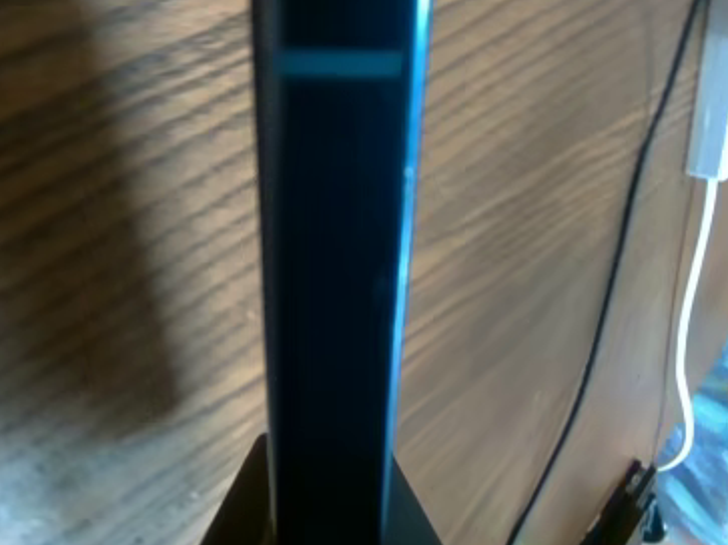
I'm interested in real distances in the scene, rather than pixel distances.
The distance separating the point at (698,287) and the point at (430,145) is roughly 48.6 centimetres.
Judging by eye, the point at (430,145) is 22.4 centimetres from the camera.
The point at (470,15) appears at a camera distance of 22.1 centimetres.
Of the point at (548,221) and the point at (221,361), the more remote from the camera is the point at (548,221).
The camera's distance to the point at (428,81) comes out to 21.2 centimetres.
